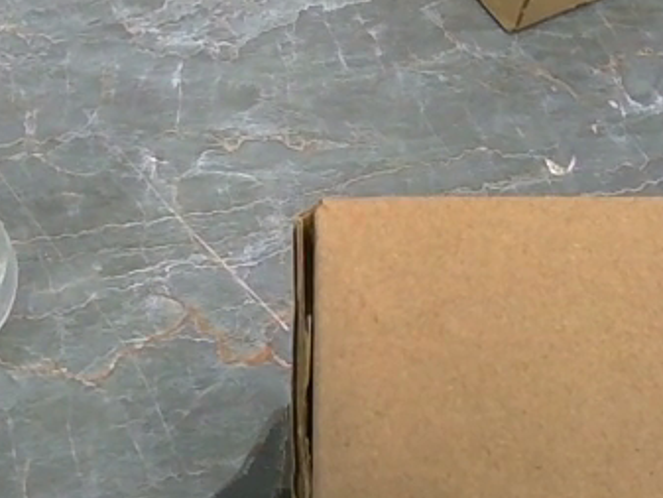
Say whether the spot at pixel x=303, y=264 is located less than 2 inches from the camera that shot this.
No.
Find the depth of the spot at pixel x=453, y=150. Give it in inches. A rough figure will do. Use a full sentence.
The spot at pixel x=453, y=150 is at a depth of 11 inches.
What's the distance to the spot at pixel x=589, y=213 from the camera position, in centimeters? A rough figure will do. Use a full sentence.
The spot at pixel x=589, y=213 is at a depth of 10 centimeters.
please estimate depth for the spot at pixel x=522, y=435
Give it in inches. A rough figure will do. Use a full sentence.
From where the picture was taken, the spot at pixel x=522, y=435 is about 3 inches away.
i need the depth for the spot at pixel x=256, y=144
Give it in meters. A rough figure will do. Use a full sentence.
The spot at pixel x=256, y=144 lies at roughly 0.28 meters from the camera.
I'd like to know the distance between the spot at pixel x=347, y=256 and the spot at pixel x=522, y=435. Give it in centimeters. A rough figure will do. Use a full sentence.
The segment joining the spot at pixel x=347, y=256 and the spot at pixel x=522, y=435 has a length of 3 centimeters.
